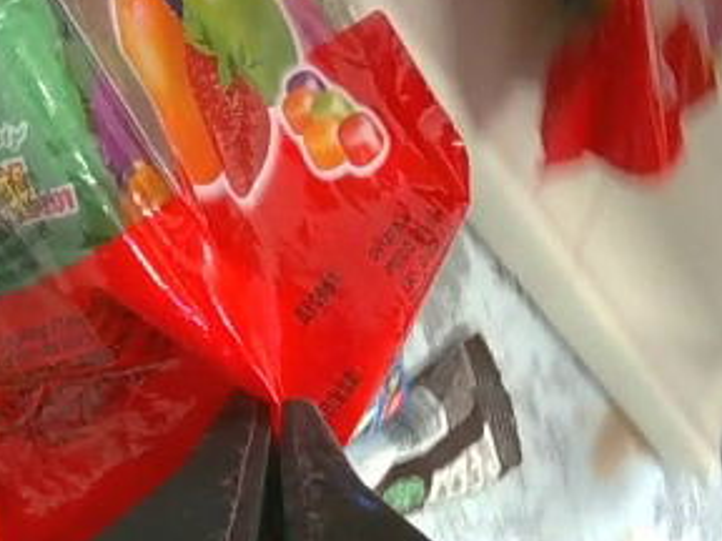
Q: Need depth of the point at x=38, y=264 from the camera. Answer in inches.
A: 4.9 inches
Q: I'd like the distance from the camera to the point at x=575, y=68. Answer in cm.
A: 31.5 centimetres
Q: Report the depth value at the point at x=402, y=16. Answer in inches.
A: 12.0 inches
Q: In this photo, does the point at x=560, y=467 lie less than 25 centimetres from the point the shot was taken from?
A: No
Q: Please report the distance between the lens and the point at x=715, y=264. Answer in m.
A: 0.518 metres
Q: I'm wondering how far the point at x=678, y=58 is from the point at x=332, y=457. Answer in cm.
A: 24.2 centimetres
